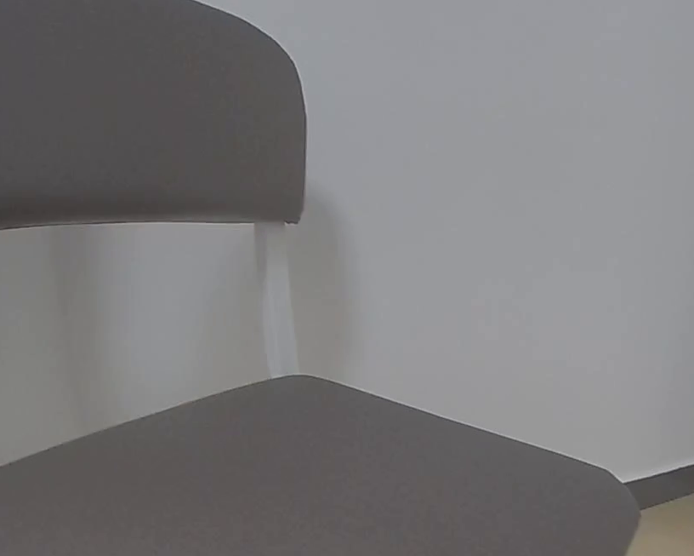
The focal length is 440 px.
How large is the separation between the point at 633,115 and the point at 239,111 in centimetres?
59.1

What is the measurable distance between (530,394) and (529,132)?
1.374 feet

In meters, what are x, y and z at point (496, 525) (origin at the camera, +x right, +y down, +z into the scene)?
(0.071, 0.129, 0.197)

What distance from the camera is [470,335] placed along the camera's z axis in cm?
64.2

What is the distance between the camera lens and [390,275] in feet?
2.058

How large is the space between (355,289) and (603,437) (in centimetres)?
53.4

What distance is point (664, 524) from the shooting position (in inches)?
25.65

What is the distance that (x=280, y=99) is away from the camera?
1.505 feet

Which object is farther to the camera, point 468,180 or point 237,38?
point 468,180

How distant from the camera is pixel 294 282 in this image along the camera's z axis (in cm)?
61.9

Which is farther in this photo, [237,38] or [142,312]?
[142,312]

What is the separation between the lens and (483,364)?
2.129ft

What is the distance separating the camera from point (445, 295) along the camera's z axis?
0.634m

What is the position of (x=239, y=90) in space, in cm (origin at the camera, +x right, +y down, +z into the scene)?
(-10.8, -17.4, 43.0)

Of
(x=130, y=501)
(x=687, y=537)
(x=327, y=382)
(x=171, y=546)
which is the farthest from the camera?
(x=687, y=537)

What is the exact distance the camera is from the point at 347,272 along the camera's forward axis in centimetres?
62.4

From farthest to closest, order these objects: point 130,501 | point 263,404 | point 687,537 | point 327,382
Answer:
1. point 687,537
2. point 327,382
3. point 263,404
4. point 130,501

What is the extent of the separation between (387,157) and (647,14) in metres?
0.516

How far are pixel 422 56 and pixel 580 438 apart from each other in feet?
2.240

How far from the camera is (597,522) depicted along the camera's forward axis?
0.185 metres

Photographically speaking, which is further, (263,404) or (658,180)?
(658,180)

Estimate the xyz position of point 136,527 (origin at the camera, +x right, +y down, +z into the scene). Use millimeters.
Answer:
(-127, 127, 226)

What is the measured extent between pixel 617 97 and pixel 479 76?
236mm
